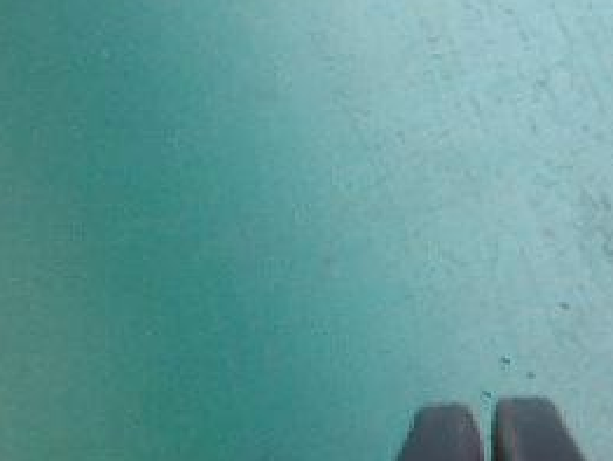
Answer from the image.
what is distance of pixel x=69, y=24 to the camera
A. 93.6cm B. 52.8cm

B

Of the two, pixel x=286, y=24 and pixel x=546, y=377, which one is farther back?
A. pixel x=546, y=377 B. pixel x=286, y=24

B

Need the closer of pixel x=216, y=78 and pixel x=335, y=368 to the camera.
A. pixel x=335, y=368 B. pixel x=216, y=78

A

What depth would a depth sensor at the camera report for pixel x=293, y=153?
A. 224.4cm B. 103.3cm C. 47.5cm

C

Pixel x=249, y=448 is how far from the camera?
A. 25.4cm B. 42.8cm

B

